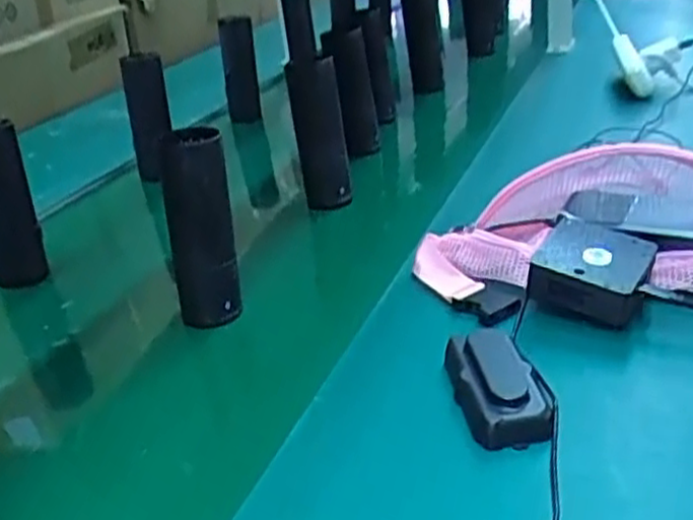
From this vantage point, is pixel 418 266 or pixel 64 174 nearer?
pixel 418 266

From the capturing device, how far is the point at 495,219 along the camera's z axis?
69.2 centimetres

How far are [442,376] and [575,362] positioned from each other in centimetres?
9.6

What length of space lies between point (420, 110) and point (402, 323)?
72.6 centimetres

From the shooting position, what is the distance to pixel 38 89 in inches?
52.82

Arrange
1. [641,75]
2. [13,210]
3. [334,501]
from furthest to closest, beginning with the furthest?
[641,75]
[13,210]
[334,501]

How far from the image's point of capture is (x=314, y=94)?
32.14 inches

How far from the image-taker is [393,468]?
18.64 inches

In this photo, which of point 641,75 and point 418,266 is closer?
point 418,266

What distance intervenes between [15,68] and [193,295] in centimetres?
82.6

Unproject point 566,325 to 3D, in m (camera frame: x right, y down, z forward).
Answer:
(0.165, 0.049, 0.584)

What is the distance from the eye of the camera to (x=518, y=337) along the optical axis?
558 millimetres

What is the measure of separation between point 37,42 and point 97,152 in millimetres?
263

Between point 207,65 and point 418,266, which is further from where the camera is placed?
point 207,65

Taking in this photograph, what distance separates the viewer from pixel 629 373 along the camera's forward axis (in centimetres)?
54.4

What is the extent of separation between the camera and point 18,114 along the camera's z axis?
1.309 metres

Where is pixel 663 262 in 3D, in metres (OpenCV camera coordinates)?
(0.246, 0.002, 0.609)

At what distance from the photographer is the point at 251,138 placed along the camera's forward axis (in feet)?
4.066

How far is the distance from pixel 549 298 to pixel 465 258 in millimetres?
98

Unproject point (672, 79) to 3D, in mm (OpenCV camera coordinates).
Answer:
(437, -242, 1051)

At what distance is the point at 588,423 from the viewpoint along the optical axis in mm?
497

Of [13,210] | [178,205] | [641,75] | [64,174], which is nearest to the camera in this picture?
[178,205]

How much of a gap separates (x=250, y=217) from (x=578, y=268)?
784 millimetres
